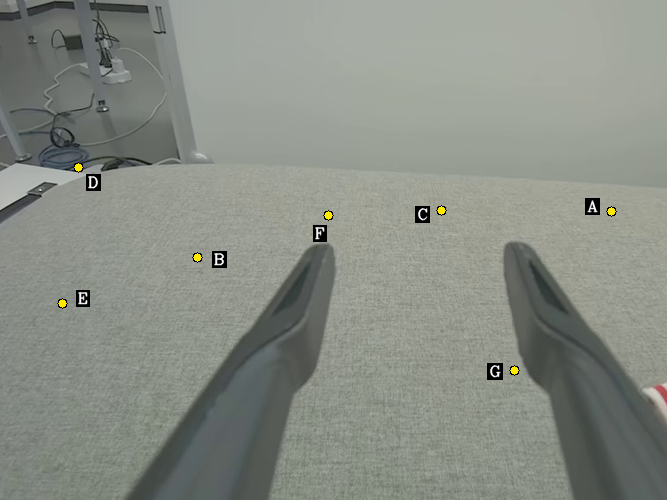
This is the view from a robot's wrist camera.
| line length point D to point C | 1115 mm |
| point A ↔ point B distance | 356 mm |
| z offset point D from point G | 945 mm |
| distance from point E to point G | 280 mm |
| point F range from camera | 358 mm |
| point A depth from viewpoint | 362 mm |
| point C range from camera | 363 mm |
